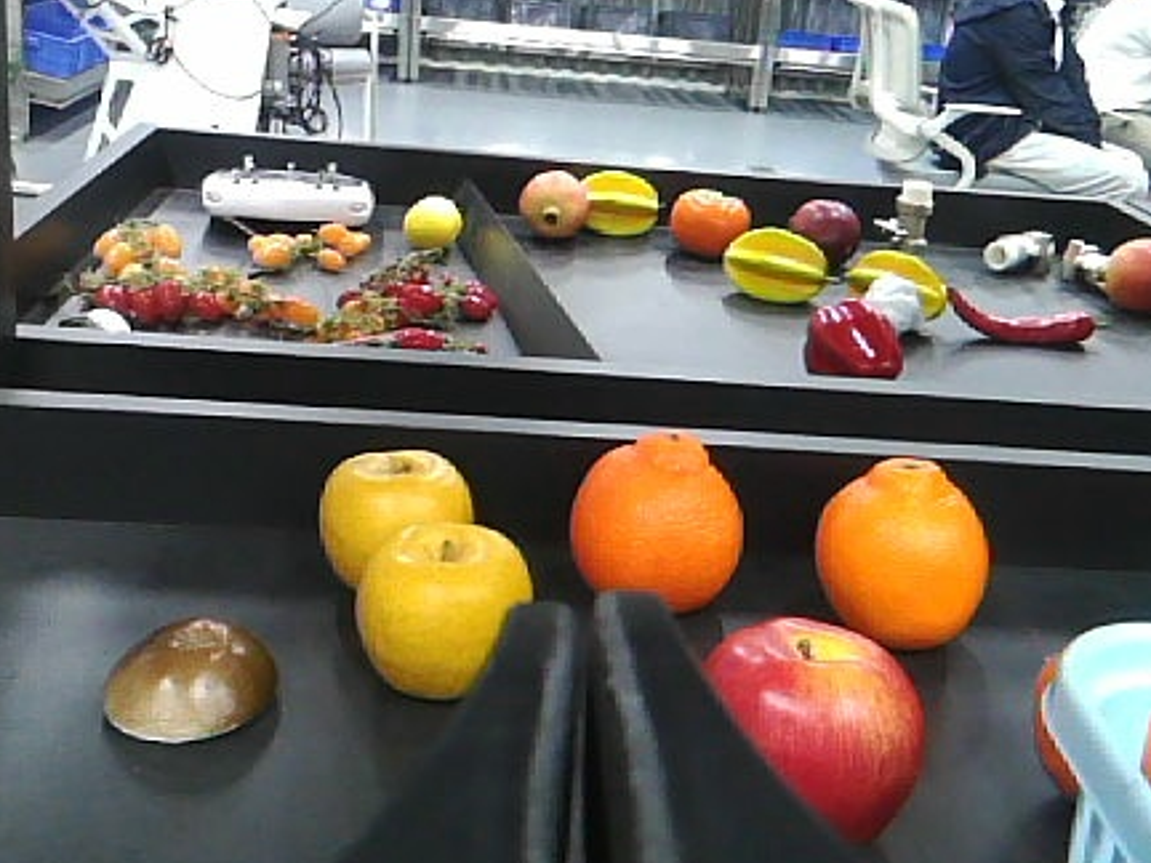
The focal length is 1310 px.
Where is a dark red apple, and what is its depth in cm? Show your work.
Position in the image: (824, 704)
Edge pixels: (757, 627), (908, 795)
Size in pixels = √((908 - 757)² + (795 - 627)²) = 226 px
Physical size ≈ 8.7 cm
Distance from the camera = focal length × physical size / size in pixels = 1310 × 8.7 / 226 = 50.4 cm
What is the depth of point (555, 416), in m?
0.876
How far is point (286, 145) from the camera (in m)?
1.493
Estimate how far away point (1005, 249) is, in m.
1.474
